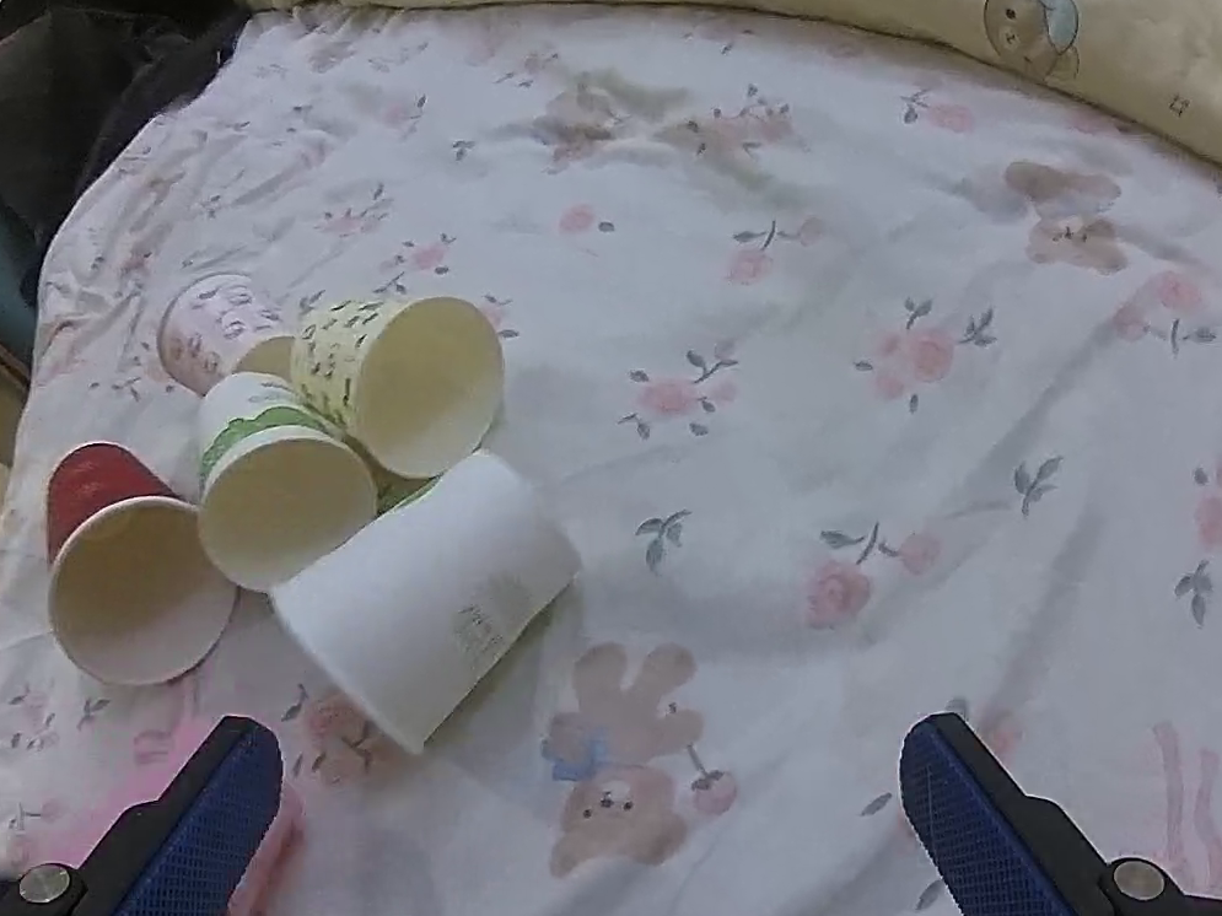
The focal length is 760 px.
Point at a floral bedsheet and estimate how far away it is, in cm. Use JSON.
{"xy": [910, 386], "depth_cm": 24.5}
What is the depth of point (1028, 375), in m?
0.225
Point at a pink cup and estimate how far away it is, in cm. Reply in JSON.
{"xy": [221, 330], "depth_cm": 31.9}
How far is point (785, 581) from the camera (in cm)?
23.6
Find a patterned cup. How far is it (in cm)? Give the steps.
Pixel: (405, 375)
Edges: (394, 300), (401, 477)
Size in pixels = √((401 - 394)² + (477 - 300)²) = 177 px
Actual size ≈ 6.7 cm
Distance = focal length · actual size / size in pixels = 760 · 6.7 / 177 = 28.8 cm
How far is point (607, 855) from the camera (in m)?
0.205
